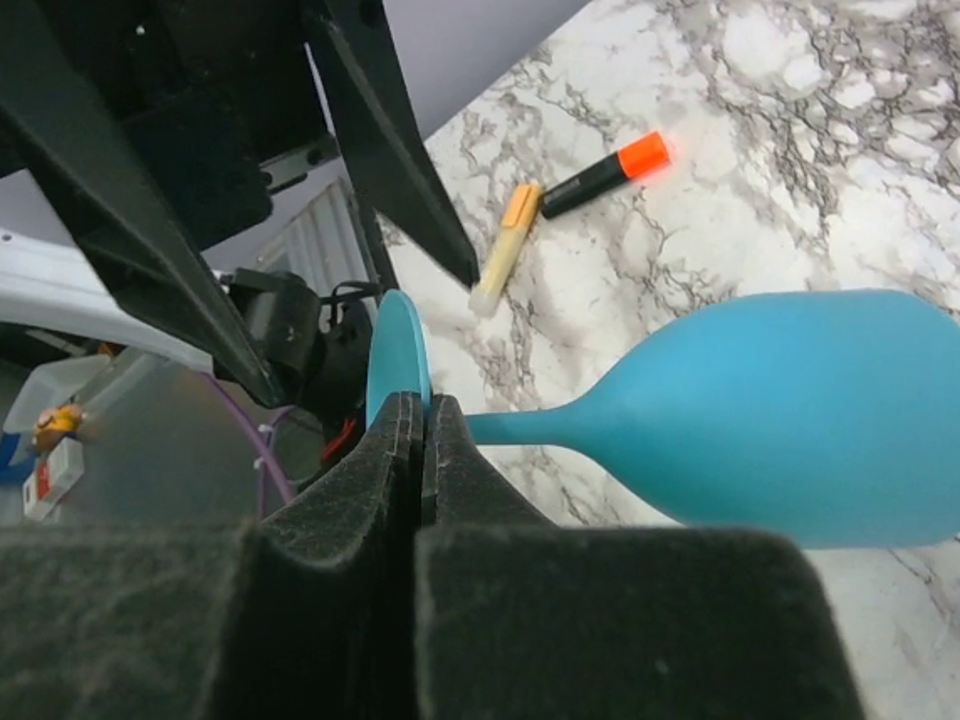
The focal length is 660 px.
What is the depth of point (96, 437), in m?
0.83
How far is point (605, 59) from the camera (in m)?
0.59
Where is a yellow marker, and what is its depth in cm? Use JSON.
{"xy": [521, 212], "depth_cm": 53.9}
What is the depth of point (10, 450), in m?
2.41
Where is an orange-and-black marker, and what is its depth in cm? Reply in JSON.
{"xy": [646, 153], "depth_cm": 48.8}
